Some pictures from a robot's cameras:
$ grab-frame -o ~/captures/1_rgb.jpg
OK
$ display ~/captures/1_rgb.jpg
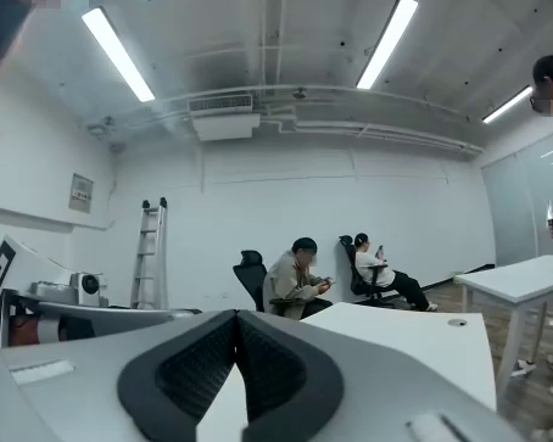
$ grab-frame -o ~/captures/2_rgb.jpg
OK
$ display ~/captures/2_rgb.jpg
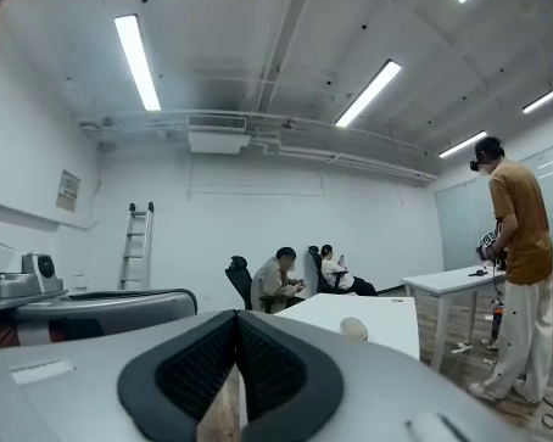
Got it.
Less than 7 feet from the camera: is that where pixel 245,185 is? no
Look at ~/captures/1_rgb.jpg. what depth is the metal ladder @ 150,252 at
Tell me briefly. It's roughly 7.2 feet from the lens.
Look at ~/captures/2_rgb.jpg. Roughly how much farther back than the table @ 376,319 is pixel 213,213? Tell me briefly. The gap is 6.8 feet.
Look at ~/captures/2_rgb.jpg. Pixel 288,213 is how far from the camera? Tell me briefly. Looks like 10.4 feet.
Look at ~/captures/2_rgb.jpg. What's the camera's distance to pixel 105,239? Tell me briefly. I'd estimate 6.8 feet.
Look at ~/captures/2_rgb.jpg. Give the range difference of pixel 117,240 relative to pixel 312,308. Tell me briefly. The gap is 4.1 feet.
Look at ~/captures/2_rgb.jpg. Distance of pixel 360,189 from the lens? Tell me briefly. 12.5 feet or so.
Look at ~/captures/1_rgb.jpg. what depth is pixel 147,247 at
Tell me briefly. 7.4 feet or so.
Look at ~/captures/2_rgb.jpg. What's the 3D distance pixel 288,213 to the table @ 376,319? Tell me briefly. 8.3 feet
